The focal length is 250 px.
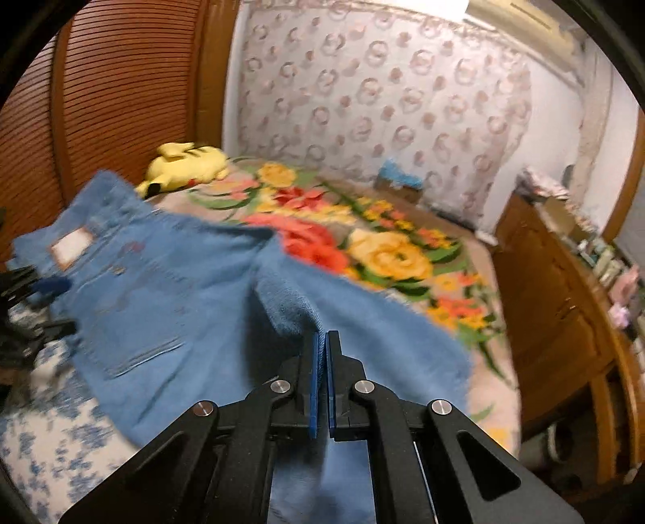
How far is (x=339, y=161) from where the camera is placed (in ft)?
5.823

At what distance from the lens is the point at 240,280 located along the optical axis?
324 mm

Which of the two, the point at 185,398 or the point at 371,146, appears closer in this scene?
the point at 185,398

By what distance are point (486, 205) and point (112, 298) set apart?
2.025 metres

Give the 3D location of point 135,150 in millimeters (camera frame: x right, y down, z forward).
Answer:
(-734, -502, 720)

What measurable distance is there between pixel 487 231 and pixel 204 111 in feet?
6.624

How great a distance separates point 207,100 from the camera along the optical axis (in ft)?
3.300

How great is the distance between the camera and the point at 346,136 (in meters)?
1.640

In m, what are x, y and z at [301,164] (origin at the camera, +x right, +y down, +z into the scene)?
(-0.159, -0.889, 1.879)

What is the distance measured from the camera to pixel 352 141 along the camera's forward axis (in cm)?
165.3

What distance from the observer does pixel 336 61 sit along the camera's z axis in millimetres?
1294

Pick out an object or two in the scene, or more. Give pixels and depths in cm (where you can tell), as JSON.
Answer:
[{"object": "yellow plush toy", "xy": [185, 165], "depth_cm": 88.0}, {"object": "wooden cabinet", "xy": [556, 306]}, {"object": "flower-patterned bedspread", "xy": [382, 250], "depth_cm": 92.3}]

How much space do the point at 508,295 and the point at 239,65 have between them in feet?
8.303

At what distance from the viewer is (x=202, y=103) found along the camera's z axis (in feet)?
3.195

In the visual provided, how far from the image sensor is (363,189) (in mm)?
1292

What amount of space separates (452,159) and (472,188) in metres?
0.245

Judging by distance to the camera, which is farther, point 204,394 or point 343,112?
point 343,112

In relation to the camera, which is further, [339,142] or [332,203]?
[339,142]
